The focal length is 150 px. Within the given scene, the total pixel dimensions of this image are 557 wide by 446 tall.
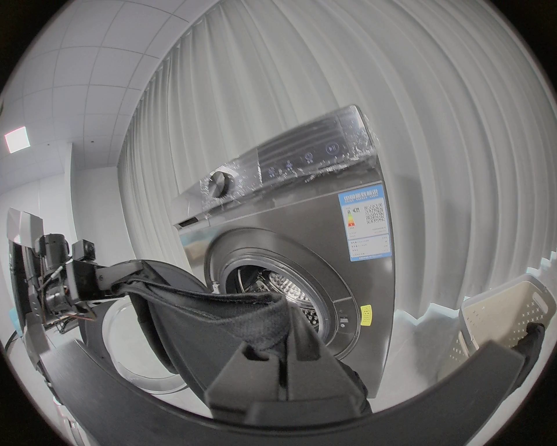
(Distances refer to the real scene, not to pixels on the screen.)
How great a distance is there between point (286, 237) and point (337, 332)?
0.832ft

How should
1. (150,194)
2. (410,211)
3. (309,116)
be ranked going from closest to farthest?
1. (410,211)
2. (309,116)
3. (150,194)

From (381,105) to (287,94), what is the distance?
44.5cm

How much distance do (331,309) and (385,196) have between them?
243mm

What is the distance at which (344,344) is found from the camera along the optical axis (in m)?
0.279

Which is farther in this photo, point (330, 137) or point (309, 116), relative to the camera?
point (309, 116)

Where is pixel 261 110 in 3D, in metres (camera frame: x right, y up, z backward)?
(-0.099, 0.623, -0.709)

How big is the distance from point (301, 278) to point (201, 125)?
1.114 m

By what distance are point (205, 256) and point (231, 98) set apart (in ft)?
3.094

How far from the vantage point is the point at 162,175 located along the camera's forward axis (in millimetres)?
1197

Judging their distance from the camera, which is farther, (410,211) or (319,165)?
(410,211)

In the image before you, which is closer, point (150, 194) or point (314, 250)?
point (314, 250)

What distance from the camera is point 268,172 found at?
260mm

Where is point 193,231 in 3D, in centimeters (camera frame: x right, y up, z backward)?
(-26.1, -2.6, -41.9)

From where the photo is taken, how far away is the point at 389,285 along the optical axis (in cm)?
21.1

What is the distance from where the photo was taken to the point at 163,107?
1031mm

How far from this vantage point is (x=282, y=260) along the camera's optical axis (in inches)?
12.08

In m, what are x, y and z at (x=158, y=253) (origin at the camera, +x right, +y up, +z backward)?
(-1.624, -0.407, -1.661)

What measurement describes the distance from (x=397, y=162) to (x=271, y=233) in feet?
1.988

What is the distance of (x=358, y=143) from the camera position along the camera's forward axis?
185 mm

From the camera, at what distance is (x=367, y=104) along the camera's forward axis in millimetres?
492

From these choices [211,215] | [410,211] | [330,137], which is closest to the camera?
[330,137]

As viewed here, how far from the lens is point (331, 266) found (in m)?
0.254
